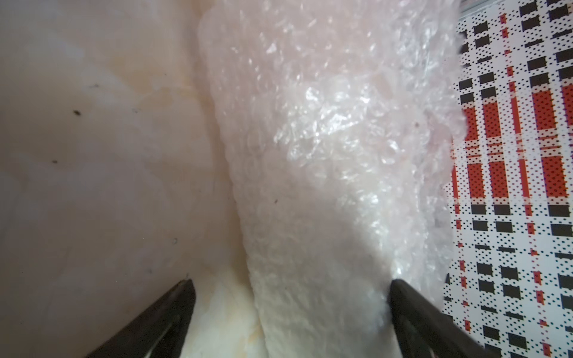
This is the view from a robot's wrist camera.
1. Do you think the spot at pixel (112, 340) or the spot at pixel (121, 300) is closer to the camera?
The spot at pixel (112, 340)
2. What distance is the spot at pixel (203, 178) from the camera at?
0.111 m
3. What distance is the spot at pixel (369, 186) from the camera at?
0.085 m
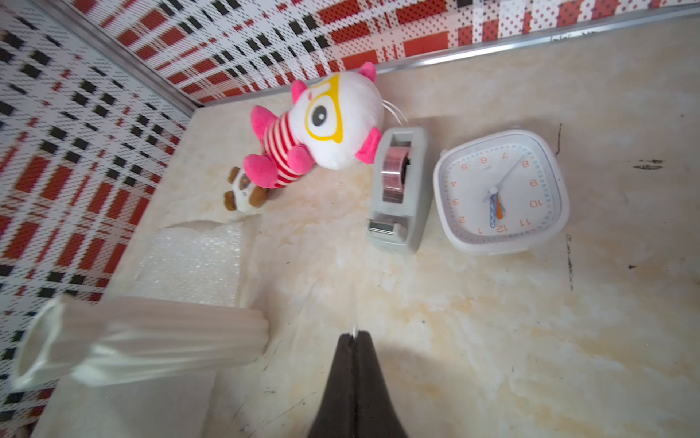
4. Do you think the spot at pixel (139, 153) or the spot at pixel (198, 380) is closer to the camera?
The spot at pixel (198, 380)
5. What distance is the spot at pixel (141, 282) from the camera at?
0.476 m
6. What distance is the spot at pixel (234, 360) from the camera at?
0.268 m
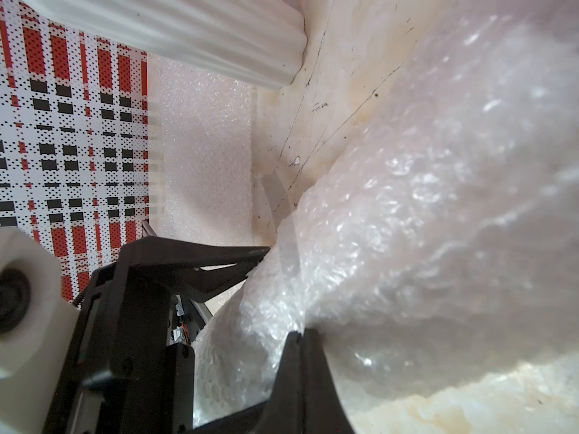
7. Do you think the spot at pixel (86, 53) or the spot at pixel (92, 198) is closer to the camera?
The spot at pixel (86, 53)
8. What distance is the spot at pixel (216, 200) from the camera at?
0.329 m
9. What distance is the spot at pixel (244, 50) from the camera at?
0.164 m
